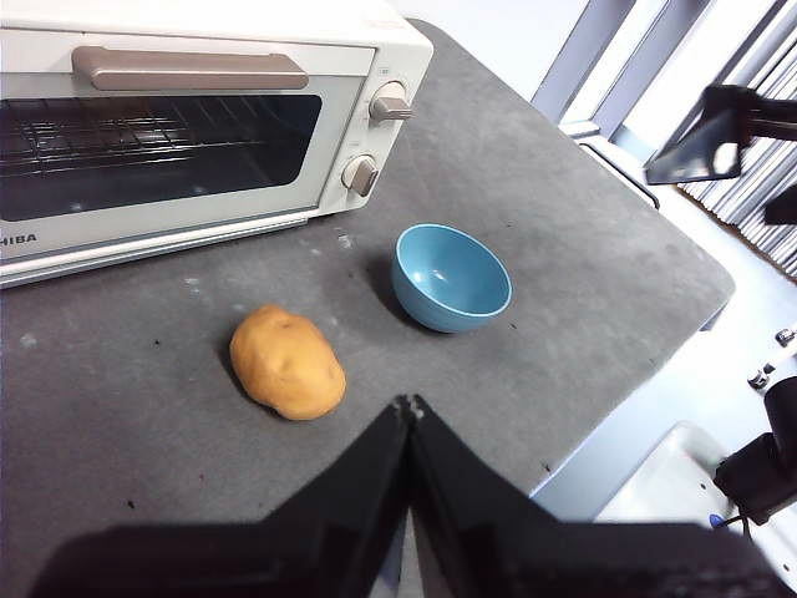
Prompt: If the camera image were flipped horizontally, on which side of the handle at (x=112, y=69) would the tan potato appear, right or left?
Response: left

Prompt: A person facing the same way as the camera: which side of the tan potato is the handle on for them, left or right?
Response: left

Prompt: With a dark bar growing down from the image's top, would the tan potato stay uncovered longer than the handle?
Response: yes

